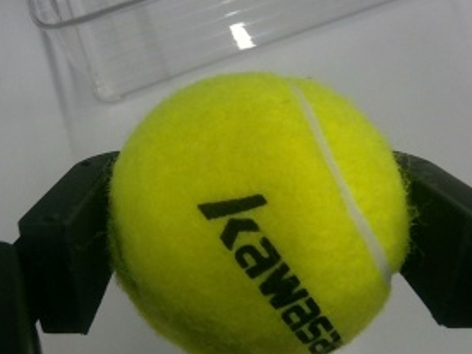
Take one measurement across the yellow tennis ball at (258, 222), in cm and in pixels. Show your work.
Actual span ≈ 6.2 cm
Opposite edges: (110, 222), (407, 222)
Span in the image = 407 − 110 = 297 px
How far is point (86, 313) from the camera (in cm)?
7.8
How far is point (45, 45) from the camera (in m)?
0.252
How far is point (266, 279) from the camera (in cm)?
6.6
